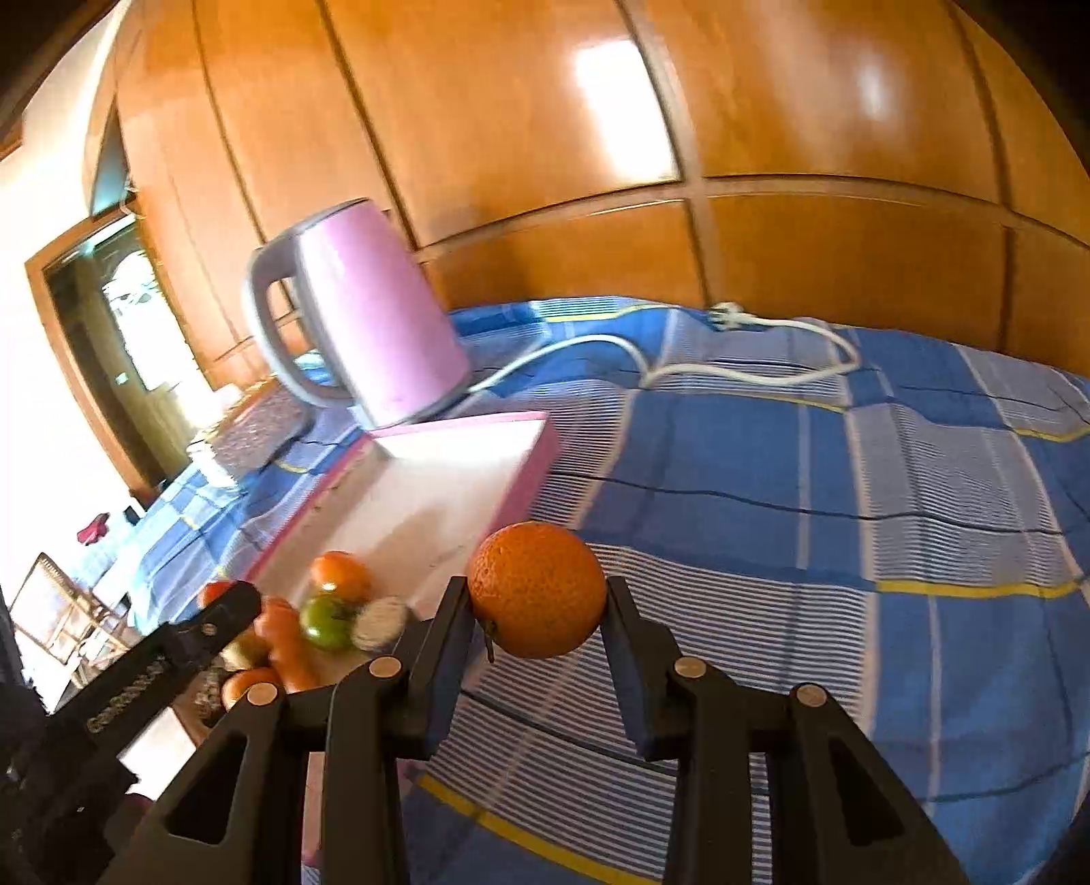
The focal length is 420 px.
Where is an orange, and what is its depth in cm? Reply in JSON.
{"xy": [535, 578], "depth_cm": 10.0}
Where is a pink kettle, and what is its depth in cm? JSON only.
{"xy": [383, 336], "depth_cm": 36.5}
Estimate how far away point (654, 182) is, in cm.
34.7
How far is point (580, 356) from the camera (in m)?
0.419
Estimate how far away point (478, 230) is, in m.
0.471
